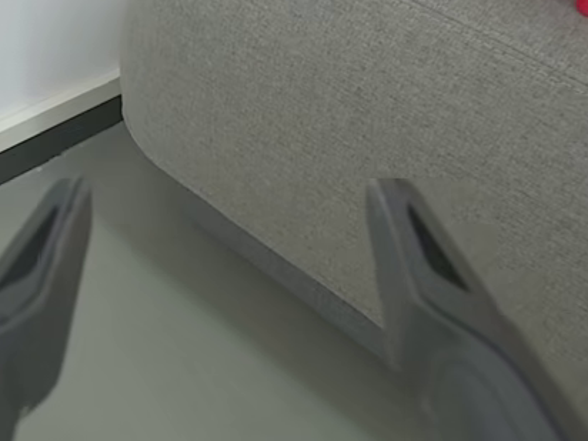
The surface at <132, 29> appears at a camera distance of 20 in.
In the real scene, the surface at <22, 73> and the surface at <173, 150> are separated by 7 in, point to point.
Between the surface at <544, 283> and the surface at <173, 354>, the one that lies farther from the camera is the surface at <173, 354>.
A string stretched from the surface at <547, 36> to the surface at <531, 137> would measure 2 in.
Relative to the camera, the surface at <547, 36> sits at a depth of 15 in.
